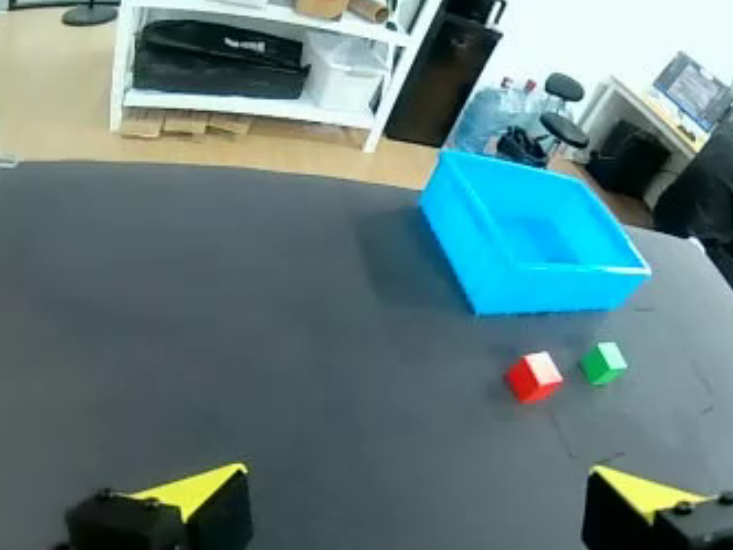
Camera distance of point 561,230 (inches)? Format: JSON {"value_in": 22.5}
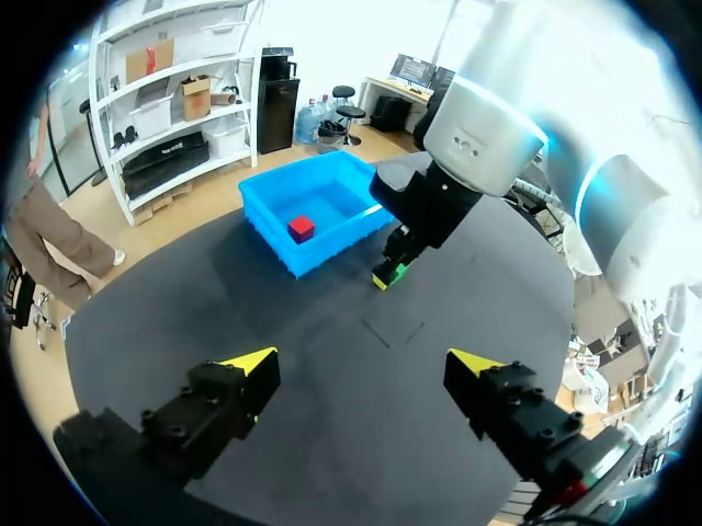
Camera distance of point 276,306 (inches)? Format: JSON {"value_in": 11.1}
